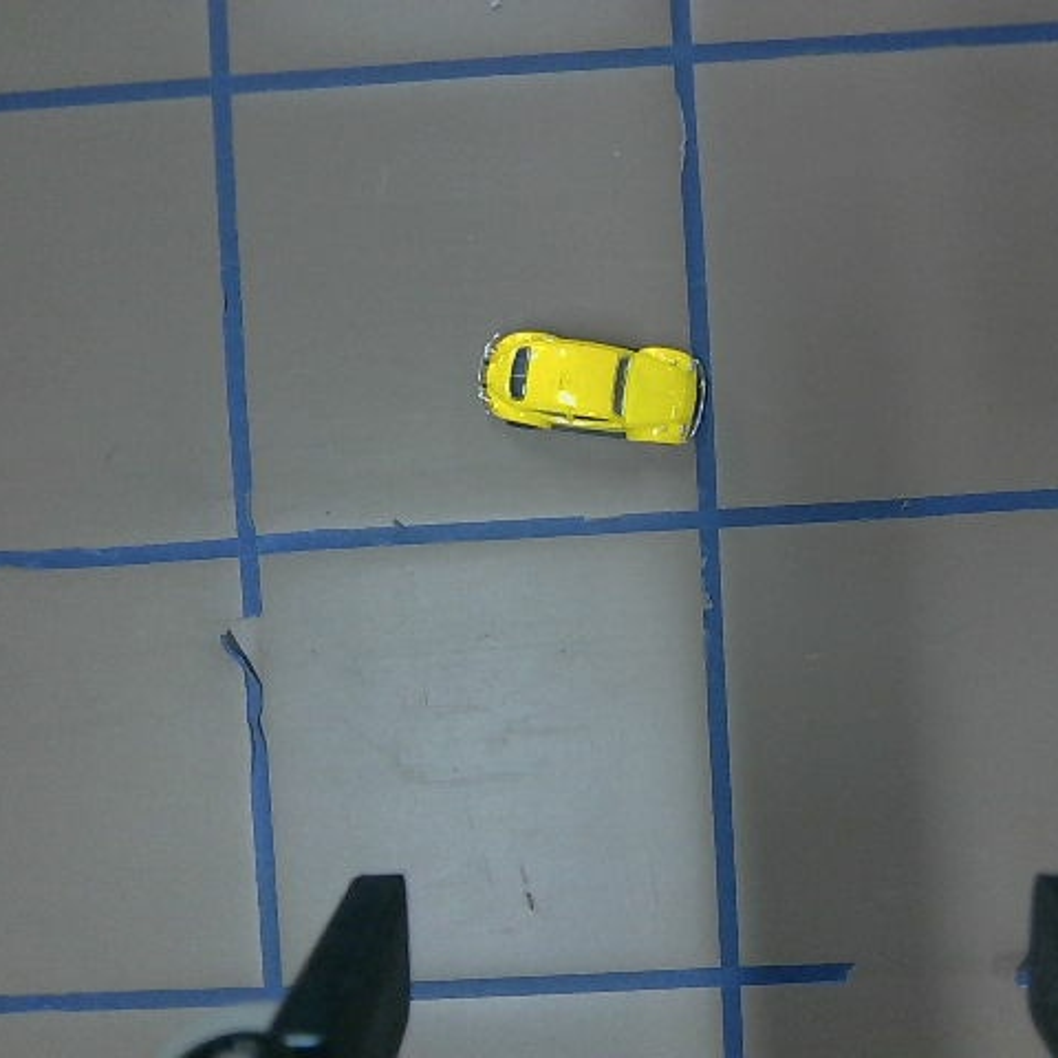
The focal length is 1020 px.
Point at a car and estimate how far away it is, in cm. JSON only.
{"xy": [545, 380], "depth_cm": 49.5}
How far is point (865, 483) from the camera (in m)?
0.526
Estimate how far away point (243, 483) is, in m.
0.533
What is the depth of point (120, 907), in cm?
53.9
